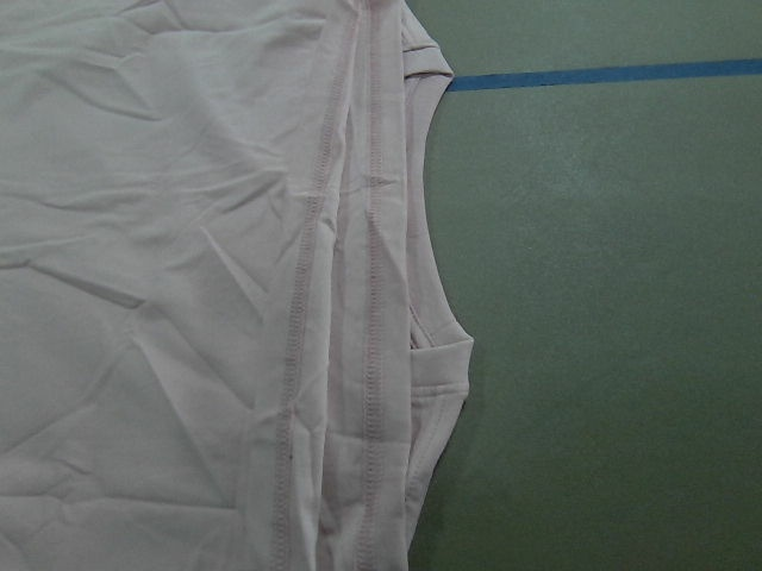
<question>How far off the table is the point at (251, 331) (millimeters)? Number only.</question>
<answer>0</answer>
